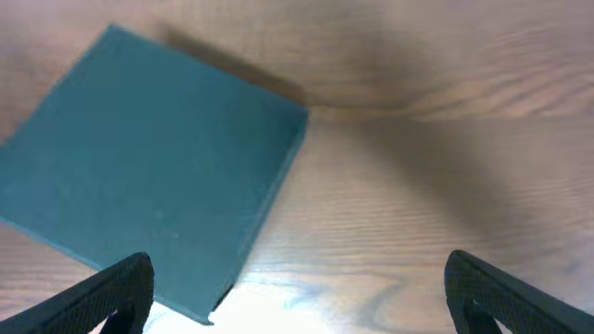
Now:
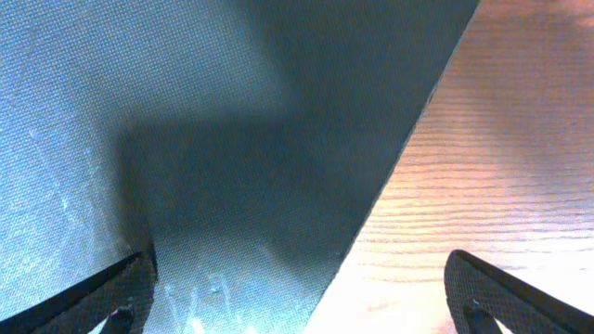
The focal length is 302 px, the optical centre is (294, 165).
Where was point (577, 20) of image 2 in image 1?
[411, 118]
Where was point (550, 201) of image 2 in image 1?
[420, 219]
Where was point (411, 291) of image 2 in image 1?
[337, 280]
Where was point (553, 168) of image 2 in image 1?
[417, 199]
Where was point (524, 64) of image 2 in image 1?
[386, 142]
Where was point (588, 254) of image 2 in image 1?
hidden
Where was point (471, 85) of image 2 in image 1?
[356, 155]
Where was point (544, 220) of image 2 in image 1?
[418, 231]
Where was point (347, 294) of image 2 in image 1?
[295, 282]
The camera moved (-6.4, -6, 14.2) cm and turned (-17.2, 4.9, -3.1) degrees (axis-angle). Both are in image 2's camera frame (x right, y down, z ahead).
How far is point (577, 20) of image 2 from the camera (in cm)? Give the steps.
Match in image 1: (411, 118)
Lens distortion: small
Without the rotation = (411, 118) rotated by (17.2, -4.9, 3.1) degrees = (397, 27)
Parallax in x = 397 − 577 = -180 px
Pixels from centre = 397 − 294 = 103 px
Depth = (focal length × move right − pixels from centre × move ahead) / parallax = (302 × (-6.4) − 103 × 14.2) / (-180) = (-1932.8 − 1462.6) / (-180) = -3395.4 / (-180) = 18.9 cm
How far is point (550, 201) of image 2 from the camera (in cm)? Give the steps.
Match in image 1: (420, 219)
Lens distortion: small
Without the rotation = (420, 219) rotated by (17.2, -4.9, 3.1) degrees = (389, 133)
Parallax in x = 389 − 550 = -161 px
Pixels from centre = 389 − 294 = 95 px
Depth = (focal length × move right − pixels from centre × move ahead) / parallax = (302 × (-6.4) − 95 × 14.2) / (-161) = (-1932.8 − 1349) / (-161) = -3281.8 / (-161) = 20.4 cm
